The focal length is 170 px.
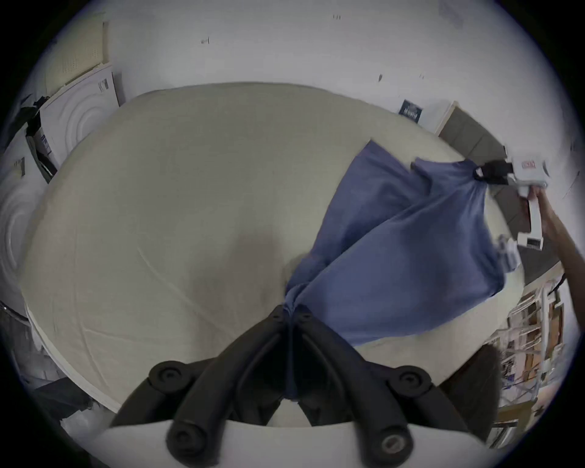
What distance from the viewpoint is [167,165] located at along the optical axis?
23.1 cm

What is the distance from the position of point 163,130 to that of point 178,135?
0.07m

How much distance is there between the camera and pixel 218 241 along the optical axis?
0.18 meters

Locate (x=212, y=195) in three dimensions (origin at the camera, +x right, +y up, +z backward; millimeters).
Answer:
(-107, 52, -212)

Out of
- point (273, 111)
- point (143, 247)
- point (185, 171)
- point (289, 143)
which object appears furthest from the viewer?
point (273, 111)

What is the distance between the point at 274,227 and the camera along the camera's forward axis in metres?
0.20

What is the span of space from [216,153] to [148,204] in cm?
14.3

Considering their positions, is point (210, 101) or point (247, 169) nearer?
point (247, 169)

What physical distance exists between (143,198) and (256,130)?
254 mm

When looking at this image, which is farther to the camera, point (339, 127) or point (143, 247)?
point (339, 127)

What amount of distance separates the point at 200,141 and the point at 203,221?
0.654ft

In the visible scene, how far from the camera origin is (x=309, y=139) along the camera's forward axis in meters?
0.33

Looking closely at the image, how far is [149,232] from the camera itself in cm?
16.9

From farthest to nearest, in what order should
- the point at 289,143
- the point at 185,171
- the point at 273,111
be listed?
the point at 273,111, the point at 289,143, the point at 185,171

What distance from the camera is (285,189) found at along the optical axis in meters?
0.24

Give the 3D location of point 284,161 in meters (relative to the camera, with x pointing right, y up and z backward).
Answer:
(-0.014, 0.121, -0.270)

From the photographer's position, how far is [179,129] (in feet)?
0.98

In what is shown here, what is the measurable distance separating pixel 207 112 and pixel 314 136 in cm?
30.1

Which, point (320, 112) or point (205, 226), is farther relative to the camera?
point (320, 112)

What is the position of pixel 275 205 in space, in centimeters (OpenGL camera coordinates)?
(-2.2, 3.8, -22.0)

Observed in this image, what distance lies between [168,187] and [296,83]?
904 millimetres

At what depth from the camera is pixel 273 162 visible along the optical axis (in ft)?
0.87

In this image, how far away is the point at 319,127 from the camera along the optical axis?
0.37 metres
